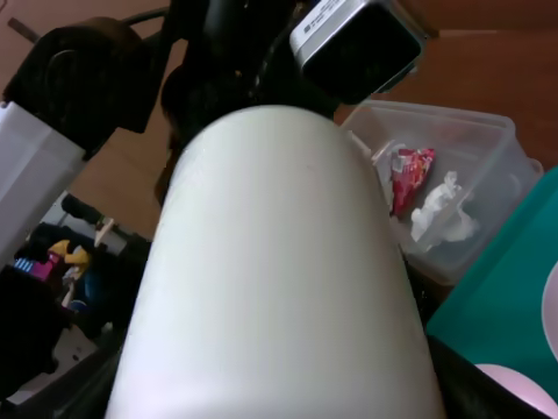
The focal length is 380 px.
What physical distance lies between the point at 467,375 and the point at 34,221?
0.277 m

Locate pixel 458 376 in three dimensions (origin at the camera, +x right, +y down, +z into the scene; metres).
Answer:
(0.032, 0.030, 0.068)

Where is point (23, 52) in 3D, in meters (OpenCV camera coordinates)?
(-0.490, -0.300, 0.710)

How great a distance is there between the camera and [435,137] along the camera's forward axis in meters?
0.583

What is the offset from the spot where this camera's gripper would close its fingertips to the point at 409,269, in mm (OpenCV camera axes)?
(182, 48, 428)

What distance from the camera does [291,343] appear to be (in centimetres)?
6.1

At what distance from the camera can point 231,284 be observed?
0.225ft

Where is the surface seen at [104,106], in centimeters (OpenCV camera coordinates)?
(-10.0, -5.9, 21.4)

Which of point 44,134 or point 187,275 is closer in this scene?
point 187,275

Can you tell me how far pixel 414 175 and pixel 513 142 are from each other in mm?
195

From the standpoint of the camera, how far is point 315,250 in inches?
2.92

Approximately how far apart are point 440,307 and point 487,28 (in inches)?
21.12

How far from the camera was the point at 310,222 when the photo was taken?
0.079 meters

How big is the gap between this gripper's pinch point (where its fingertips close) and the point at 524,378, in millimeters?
317

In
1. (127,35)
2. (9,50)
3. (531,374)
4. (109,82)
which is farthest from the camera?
(9,50)

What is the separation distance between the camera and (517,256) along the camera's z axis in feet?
1.389

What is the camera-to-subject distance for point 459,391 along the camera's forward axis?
0.215 feet

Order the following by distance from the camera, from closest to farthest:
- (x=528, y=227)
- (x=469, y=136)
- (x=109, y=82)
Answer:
(x=109, y=82)
(x=528, y=227)
(x=469, y=136)

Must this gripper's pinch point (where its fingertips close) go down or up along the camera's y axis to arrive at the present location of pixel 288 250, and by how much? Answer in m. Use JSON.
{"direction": "up", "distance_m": 0.027}

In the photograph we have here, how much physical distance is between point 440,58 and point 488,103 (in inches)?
8.68

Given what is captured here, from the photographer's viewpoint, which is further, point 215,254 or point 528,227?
point 528,227

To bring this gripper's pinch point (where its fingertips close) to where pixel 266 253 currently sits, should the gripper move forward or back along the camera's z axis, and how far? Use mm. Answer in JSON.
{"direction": "back", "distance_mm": 22}

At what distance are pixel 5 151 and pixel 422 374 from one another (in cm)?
25.5

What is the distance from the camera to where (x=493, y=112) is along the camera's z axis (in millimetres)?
576

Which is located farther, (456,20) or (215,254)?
(456,20)

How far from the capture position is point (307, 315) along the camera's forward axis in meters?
0.064
